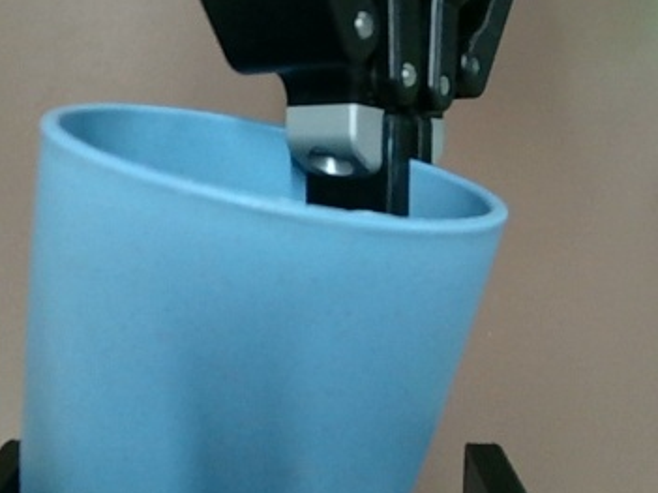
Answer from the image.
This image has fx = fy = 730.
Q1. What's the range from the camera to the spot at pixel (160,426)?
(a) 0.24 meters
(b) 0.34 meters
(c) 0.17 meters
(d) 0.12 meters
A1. (d)

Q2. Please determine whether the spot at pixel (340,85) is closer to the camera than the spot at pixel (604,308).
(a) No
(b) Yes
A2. (b)

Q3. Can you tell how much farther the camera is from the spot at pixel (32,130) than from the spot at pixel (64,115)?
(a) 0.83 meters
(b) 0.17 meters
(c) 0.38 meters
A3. (c)

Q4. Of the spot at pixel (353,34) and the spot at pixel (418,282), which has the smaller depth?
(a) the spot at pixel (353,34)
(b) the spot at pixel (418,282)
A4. (b)

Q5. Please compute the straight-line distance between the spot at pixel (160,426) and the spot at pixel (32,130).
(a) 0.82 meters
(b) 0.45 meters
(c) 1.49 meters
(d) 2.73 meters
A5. (b)

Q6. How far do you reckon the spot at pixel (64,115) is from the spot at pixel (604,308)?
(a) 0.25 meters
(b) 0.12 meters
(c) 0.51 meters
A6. (c)

